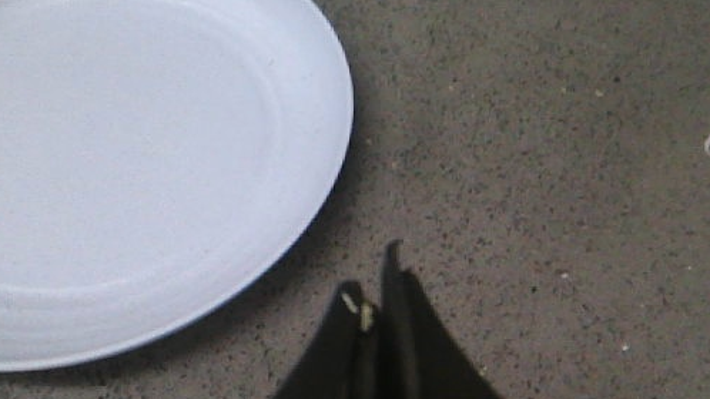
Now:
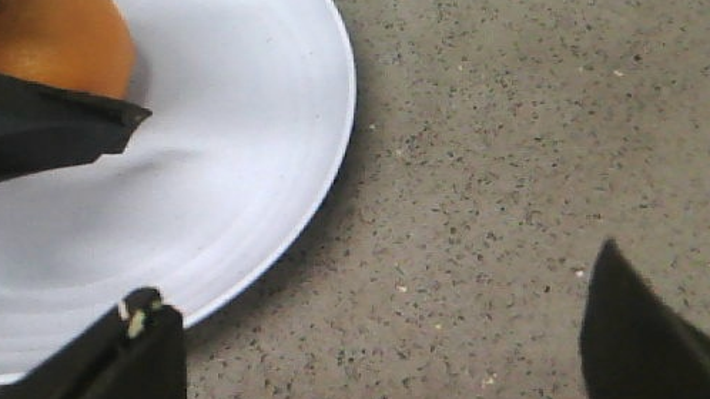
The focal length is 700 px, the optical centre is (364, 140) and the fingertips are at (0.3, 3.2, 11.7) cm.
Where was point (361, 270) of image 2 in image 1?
[358, 272]
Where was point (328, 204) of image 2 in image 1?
[326, 212]
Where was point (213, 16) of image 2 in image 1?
[217, 40]
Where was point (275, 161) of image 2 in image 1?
[277, 172]
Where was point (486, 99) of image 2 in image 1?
[476, 116]
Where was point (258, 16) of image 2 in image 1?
[261, 41]
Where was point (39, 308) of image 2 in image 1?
[55, 306]
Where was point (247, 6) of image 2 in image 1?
[250, 32]
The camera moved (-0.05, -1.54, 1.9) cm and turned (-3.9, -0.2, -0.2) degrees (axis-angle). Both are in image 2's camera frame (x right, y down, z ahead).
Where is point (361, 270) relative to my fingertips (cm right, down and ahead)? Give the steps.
Match in image 1: (358, 272)
Lens distortion: small
Without the rotation = (358, 272) rotated by (3.9, 0.2, 0.2) degrees = (360, 223)
Parallax in y = 223 - 270 = -47 px
Pixels from centre = 223 - 140 = 83 px
Depth = (focal length × move down - pixels from centre × move ahead) / parallax = (700 × (-1.54) - 83 × 1.9) / (-47) = (-1078 - 157.7) / (-47) = -1235.7 / (-47) = 26.3 cm
Right of the camera = (x - centre x) × depth / focal length = (361 - 364) × 26.3 / 700 = -0.1 cm
Down from the camera = (y - centre y) × depth / focal length = (270 - 140) × 26.3 / 700 = 4.9 cm
From the fingertips = (right, down, depth) - fingertips = (-0.1, 4.9, 26.3) - (0.3, 3.2, 11.7) = (-0.4, 1.7, 14.6) cm
Is that point where the fingertips would close? no
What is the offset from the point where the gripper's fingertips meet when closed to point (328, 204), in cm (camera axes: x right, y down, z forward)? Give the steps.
Match in image 1: (326, 212)
Lens distortion: small
Without the rotation = (326, 212) rotated by (3.9, 0.2, 0.2) degrees = (328, 164)
Parallax in y = 164 - 204 = -40 px
Pixels from centre = 164 - 140 = 24 px
Depth = (focal length × move down - pixels from centre × move ahead) / parallax = (700 × (-1.54) - 24 × 1.9) / (-40) = (-1078 - 45.6) / (-40) = -1123.6 / (-40) = 28.1 cm
Right of the camera = (x - centre x) × depth / focal length = (328 - 364) × 28.1 / 700 = -1.4 cm
Down from the camera = (y - centre y) × depth / focal length = (204 - 140) × 28.1 / 700 = 2.6 cm
From the fingertips = (right, down, depth) - fingertips = (-1.4, 2.6, 28.1) - (0.3, 3.2, 11.7) = (-1.7, -0.6, 16.4) cm
Is that point where the fingertips would close? no
